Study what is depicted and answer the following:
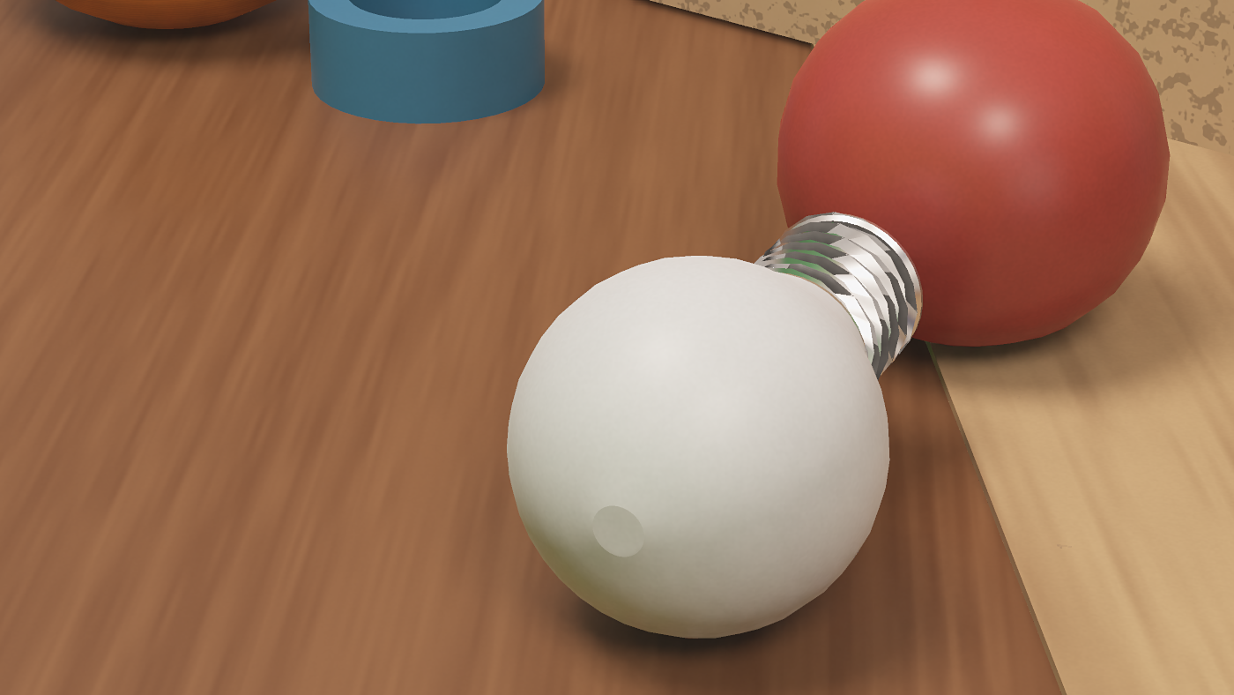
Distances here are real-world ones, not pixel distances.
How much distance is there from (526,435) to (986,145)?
10.1 cm

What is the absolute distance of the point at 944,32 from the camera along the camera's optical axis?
0.45m

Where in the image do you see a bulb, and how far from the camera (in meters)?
(716, 428), 0.370 meters

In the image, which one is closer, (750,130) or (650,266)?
(650,266)

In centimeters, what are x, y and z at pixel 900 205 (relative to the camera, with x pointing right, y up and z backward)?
(4.4, 2.2, -44.8)

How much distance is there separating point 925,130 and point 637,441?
0.10 meters

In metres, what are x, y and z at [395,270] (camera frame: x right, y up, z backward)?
(-0.039, 0.014, -0.511)

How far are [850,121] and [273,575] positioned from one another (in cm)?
11.6

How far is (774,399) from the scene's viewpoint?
372 millimetres

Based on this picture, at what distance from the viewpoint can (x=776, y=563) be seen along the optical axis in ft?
1.23

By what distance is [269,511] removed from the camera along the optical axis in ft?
1.42

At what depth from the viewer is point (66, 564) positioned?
41.8cm

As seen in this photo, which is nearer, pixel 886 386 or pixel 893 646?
pixel 893 646

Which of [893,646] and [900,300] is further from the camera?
[900,300]

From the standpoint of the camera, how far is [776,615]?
1.267 ft

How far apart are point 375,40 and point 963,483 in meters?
0.18

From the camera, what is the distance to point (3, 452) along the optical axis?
449mm

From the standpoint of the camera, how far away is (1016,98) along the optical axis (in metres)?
0.45
